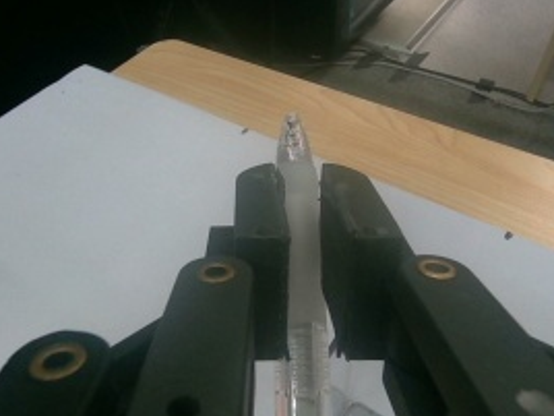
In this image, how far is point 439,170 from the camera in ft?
1.12

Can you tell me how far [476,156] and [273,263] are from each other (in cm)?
31.5

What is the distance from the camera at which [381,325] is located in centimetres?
8.0

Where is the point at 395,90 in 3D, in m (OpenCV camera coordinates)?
(0.390, -0.388, 1.484)

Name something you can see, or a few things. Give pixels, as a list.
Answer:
- clear pen [302,270]

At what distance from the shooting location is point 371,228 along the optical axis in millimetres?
80

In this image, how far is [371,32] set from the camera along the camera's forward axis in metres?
1.74

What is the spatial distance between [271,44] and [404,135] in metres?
1.07

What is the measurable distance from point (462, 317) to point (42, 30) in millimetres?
1210

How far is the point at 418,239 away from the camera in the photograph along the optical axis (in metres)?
0.28

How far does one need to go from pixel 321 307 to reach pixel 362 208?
0.070 feet

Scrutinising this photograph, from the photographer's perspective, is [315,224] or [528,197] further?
[528,197]

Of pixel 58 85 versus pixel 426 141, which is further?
pixel 58 85

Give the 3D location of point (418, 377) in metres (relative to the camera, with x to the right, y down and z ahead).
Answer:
(0.021, 0.026, 0.068)

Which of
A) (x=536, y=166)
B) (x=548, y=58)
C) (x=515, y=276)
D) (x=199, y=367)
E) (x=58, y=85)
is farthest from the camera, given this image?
(x=548, y=58)

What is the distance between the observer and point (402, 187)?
333mm

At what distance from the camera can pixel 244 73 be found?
1.449 ft

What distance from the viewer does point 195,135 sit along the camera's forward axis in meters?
0.36
